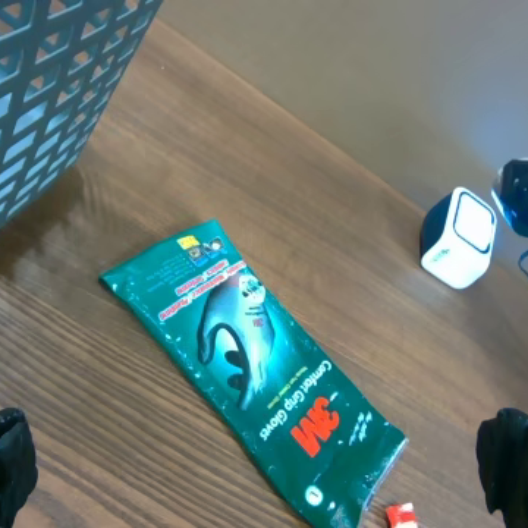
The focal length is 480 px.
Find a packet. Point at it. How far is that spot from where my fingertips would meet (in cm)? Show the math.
Where the fingertips would meet: pixel (260, 433), depth ≈ 9.5 cm
Packet: pixel (323, 445), depth ≈ 41.2 cm
Forward = object depth - fingertip depth = 41.2 - 9.5 = 31.7 cm
Right of the fingertips ≈ 5.2 cm
Down from the fingertips ≈ 12.3 cm
Total distance = √(forward² + right² + down²) = √(31.7² + 5.2² + 12.3²) = 34.4 cm
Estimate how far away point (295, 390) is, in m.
0.427
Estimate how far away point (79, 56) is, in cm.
28.2
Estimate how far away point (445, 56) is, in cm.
64.4
